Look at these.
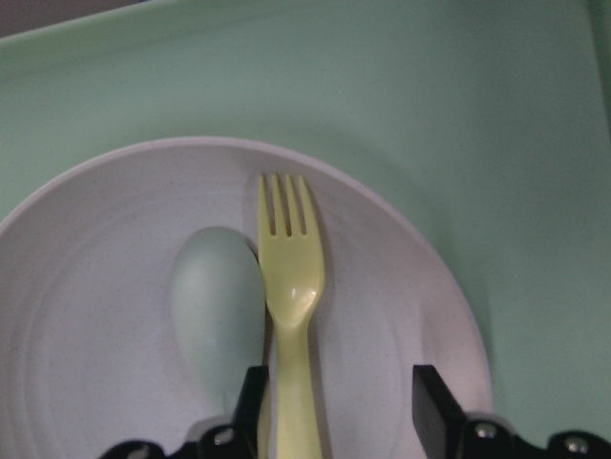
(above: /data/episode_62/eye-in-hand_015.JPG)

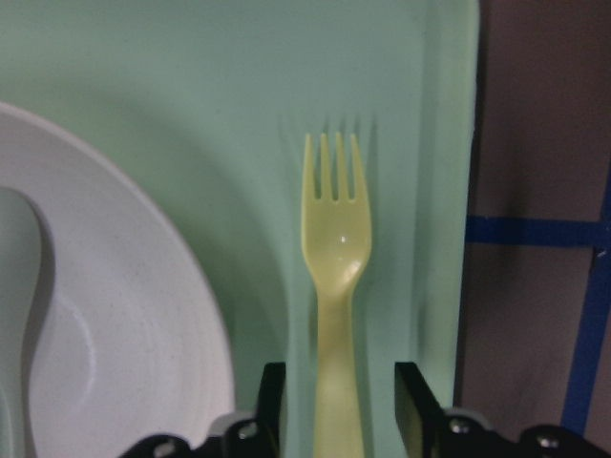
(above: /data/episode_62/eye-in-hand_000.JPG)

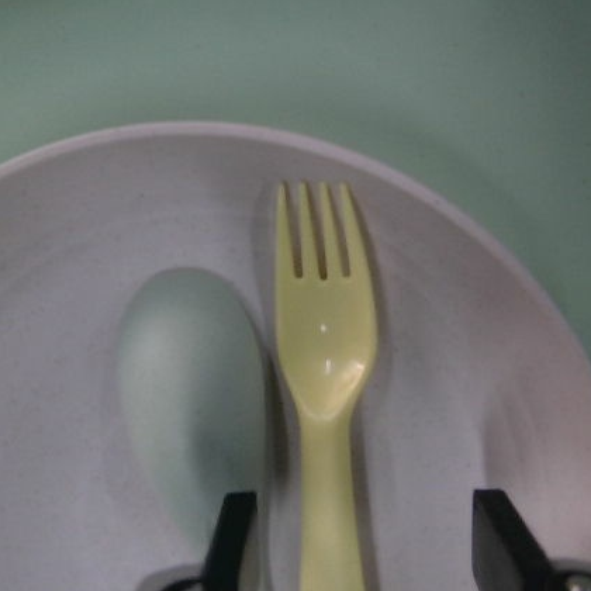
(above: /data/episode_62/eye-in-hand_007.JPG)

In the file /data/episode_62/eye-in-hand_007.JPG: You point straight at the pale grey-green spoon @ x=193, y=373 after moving forty-one millimetres to the left and thirty-eight millimetres up.
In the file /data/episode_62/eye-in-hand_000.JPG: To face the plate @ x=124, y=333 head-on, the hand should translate eighty-five millimetres to the left and fifteen millimetres up.
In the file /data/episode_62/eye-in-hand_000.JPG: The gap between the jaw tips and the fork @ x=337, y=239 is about fifty-five millimetres.
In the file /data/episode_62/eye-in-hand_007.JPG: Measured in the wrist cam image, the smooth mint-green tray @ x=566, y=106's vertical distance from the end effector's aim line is one hundred four millimetres up.
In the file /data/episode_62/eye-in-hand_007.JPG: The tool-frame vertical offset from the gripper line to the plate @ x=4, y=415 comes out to twenty-five millimetres up.
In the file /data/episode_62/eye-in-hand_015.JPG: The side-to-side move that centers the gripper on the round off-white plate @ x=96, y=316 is ninety-six millimetres to the left.
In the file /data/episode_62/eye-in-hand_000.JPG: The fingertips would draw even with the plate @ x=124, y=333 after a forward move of seventeen millimetres.
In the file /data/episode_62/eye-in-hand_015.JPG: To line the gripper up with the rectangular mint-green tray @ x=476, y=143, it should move fifty-four millimetres to the right and ninety millimetres up.
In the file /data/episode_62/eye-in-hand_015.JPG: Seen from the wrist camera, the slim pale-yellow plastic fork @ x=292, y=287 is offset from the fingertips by eighteen millimetres to the left.
